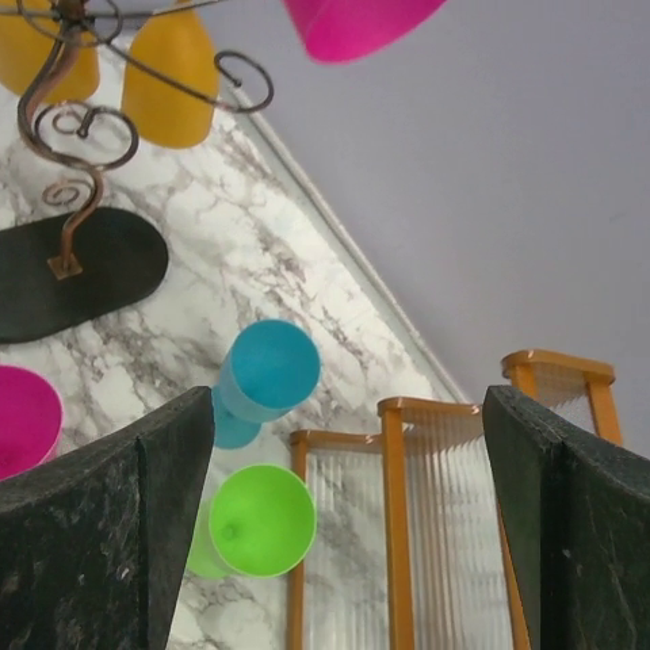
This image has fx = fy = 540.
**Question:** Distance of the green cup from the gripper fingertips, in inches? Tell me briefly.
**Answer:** Distance from the fingertips to the green cup: 15.2 inches.

